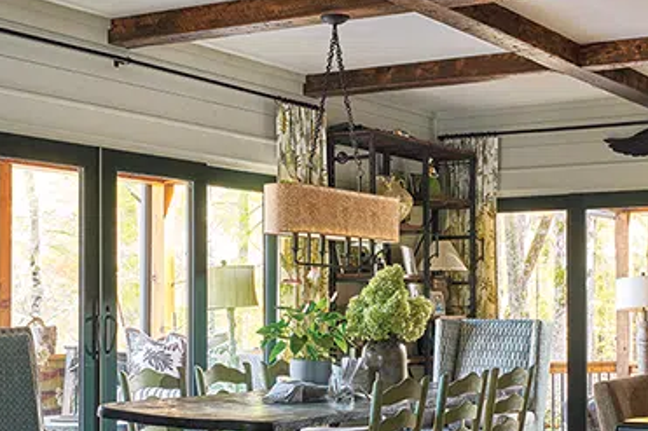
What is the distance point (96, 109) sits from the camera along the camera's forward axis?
21.2 feet

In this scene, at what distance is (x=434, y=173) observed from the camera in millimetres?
9209

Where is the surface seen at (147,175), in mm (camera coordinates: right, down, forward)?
(-962, -217, 6857)

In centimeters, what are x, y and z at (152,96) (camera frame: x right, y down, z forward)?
(-93, -64, 684)

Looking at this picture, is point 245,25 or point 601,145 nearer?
point 245,25

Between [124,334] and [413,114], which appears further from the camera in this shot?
[413,114]

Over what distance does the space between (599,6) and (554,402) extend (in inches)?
148

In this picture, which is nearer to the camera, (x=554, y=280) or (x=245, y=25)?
(x=245, y=25)

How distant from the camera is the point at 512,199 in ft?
30.4

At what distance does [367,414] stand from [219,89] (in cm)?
299

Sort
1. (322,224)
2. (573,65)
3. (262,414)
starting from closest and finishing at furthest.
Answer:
(262,414), (322,224), (573,65)

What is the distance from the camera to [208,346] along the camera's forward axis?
7249mm

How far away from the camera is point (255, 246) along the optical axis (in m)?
7.77

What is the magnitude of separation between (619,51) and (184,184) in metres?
2.56

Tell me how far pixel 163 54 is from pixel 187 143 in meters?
0.51

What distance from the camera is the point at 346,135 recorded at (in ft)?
26.7

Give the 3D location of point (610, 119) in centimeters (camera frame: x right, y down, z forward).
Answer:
(204, -68, 888)

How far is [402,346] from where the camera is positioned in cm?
545

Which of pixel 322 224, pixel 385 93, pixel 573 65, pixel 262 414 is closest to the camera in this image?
pixel 262 414

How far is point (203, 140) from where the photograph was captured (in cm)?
717

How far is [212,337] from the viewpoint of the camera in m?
7.29

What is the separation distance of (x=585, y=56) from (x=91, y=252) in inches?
116

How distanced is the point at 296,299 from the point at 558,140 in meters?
2.52
